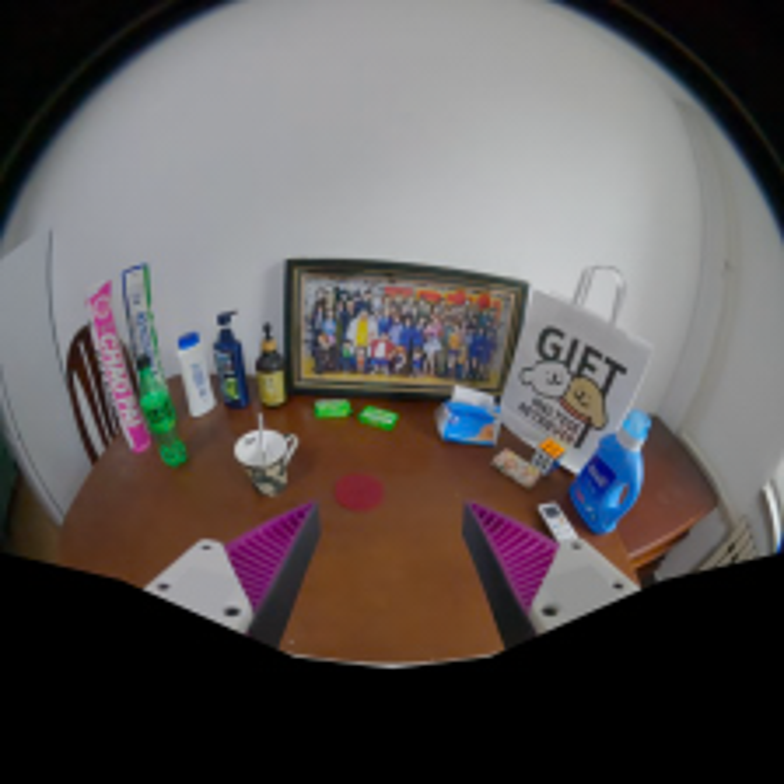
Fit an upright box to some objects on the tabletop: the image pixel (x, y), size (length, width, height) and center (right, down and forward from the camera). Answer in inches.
1. white patterned mug: [264, 460], [3.9, 3.9, 3.7], [-8.8, 5.1, 20.3] in

